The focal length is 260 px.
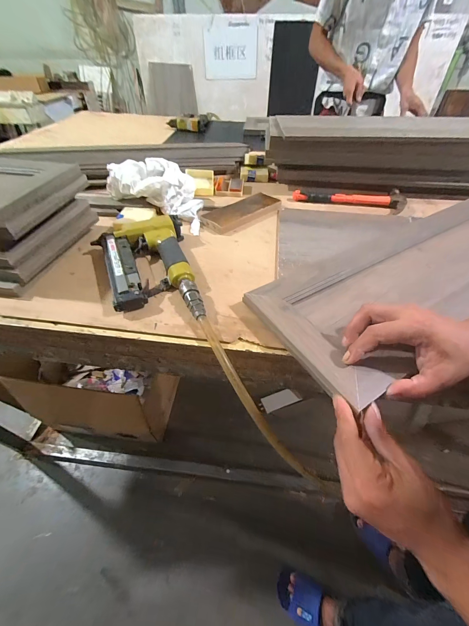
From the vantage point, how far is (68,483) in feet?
3.068

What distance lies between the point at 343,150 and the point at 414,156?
157mm

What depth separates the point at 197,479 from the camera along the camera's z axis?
923mm

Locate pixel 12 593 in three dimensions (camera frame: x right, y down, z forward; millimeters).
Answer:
(-608, 768, 719)

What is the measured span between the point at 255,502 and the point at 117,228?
0.937m

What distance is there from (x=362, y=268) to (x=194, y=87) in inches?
98.38

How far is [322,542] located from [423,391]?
822 millimetres

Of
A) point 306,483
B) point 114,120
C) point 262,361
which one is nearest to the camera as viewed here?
point 262,361

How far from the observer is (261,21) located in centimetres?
174.5

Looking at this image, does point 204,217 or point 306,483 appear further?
point 306,483

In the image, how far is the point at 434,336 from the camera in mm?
251

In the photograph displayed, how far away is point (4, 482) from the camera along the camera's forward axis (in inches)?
36.90

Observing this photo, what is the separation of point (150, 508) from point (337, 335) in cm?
94.3

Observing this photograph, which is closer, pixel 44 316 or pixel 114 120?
pixel 44 316

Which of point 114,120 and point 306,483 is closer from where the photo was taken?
point 306,483

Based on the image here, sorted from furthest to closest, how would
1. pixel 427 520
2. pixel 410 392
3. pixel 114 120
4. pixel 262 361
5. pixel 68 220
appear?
1. pixel 114 120
2. pixel 68 220
3. pixel 262 361
4. pixel 410 392
5. pixel 427 520

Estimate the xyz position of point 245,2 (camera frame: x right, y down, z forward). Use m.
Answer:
(0.073, -2.117, 1.795)

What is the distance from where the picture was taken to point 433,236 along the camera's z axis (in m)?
0.475

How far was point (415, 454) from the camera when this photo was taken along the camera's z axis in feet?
3.353

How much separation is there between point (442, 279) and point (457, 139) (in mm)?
372

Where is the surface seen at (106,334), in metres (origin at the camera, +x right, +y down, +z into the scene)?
(-0.167, 0.028, 0.343)

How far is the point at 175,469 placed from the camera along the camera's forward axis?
3.054ft

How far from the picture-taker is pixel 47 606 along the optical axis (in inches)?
28.42
